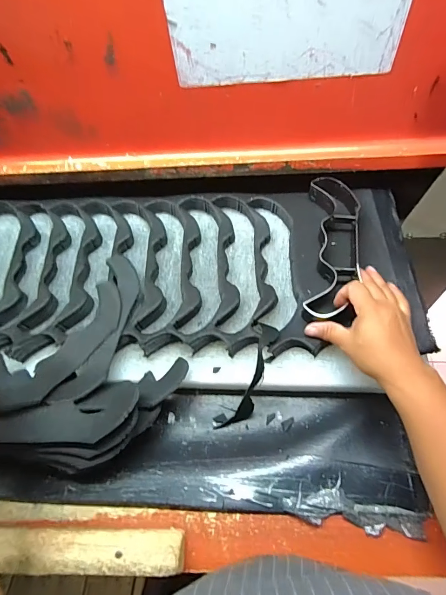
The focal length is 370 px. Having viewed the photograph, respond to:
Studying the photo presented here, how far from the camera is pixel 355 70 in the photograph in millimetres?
431

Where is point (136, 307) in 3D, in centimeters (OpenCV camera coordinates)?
(-12.0, 1.4, 51.3)

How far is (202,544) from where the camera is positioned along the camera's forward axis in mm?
410

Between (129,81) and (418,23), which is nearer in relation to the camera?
(418,23)

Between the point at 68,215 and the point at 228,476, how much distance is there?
0.465m

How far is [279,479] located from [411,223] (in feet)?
1.453

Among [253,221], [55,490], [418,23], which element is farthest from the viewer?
[253,221]

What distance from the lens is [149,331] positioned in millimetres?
514

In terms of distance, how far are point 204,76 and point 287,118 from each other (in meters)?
0.123

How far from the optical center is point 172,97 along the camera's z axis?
1.530 feet

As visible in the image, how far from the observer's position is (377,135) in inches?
19.91

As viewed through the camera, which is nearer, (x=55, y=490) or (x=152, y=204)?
(x=55, y=490)

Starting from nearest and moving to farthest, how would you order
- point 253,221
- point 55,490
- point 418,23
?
point 418,23 < point 55,490 < point 253,221

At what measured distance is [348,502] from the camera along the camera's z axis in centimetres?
41.6

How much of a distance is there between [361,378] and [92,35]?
0.499 meters

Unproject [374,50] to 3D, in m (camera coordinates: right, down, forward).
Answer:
(0.167, -0.272, 0.410)

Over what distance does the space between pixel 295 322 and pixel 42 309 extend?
35.5cm

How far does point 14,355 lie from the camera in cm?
49.3

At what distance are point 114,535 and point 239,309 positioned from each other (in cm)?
30.3

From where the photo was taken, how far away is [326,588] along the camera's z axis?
0.246m

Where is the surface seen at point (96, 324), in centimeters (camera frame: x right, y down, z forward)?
(-17.0, 3.7, 49.9)

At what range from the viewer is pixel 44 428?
16.08 inches

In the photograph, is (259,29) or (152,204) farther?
(152,204)
